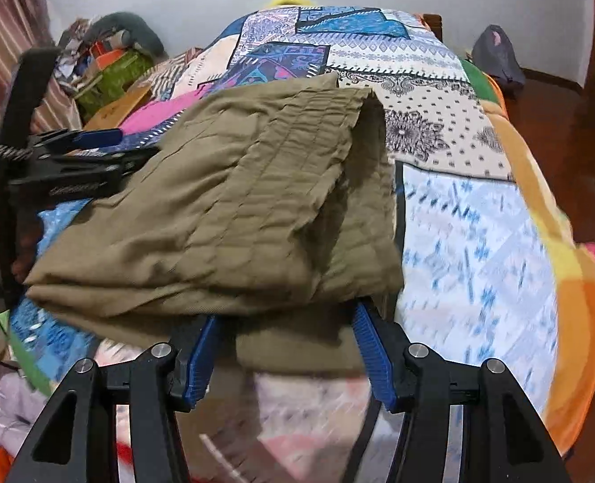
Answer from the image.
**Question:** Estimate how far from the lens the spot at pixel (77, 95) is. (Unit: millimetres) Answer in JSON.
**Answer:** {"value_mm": 1204}

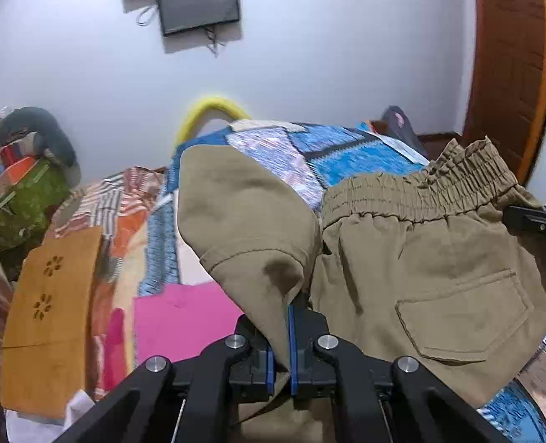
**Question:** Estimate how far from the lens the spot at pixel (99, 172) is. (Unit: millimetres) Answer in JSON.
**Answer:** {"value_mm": 1320}

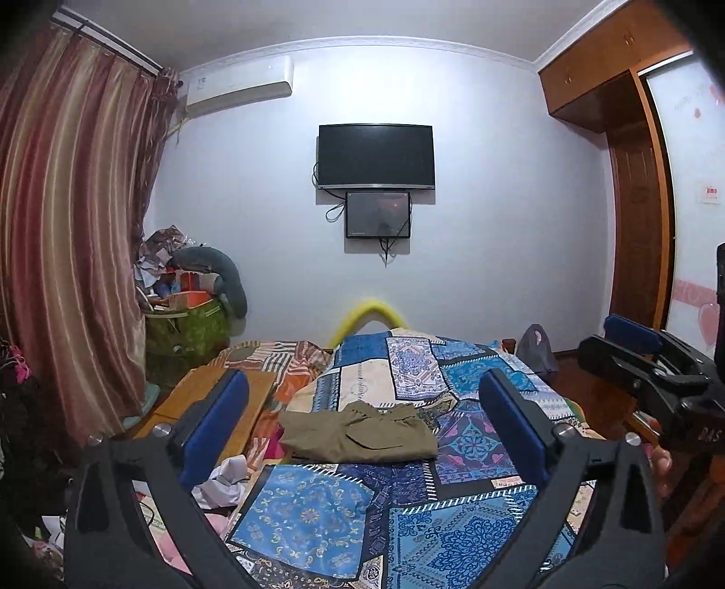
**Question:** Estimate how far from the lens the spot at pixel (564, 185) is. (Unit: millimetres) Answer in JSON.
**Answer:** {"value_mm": 1667}

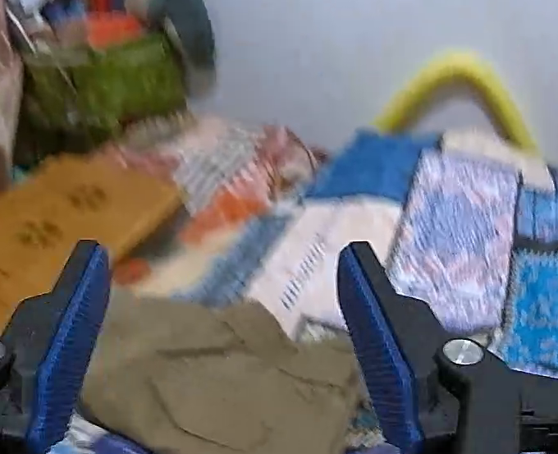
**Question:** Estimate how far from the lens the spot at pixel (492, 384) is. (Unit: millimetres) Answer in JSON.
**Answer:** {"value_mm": 72}

